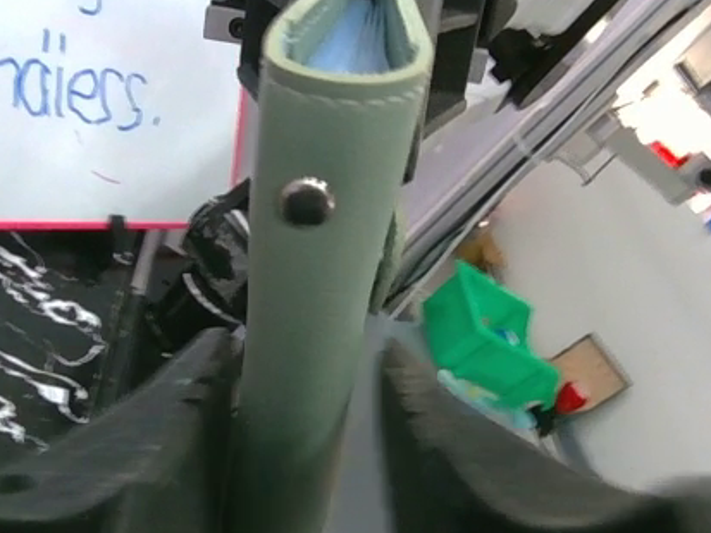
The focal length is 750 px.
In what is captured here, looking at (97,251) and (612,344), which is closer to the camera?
(97,251)

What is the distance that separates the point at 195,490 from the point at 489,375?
817 mm

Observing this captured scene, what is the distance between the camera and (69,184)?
0.548m

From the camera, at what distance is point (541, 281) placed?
3452 millimetres

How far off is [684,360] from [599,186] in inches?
40.29

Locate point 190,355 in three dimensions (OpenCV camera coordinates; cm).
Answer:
(-2.8, 1.5, 12.6)

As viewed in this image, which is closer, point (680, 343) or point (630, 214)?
point (680, 343)

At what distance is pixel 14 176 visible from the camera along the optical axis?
0.508m

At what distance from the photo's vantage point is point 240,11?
0.688ft

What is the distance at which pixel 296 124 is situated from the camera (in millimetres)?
83

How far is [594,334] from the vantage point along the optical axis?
3052 millimetres

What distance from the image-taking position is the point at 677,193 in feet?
2.945

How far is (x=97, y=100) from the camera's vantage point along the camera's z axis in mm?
556

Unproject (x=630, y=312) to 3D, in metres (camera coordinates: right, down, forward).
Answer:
(1.074, 0.178, 2.977)

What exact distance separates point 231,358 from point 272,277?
0.043 meters

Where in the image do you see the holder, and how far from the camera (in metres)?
(329,269), 0.094 metres

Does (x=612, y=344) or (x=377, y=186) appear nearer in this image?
(x=377, y=186)

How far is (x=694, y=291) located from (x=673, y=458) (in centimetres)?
64.2
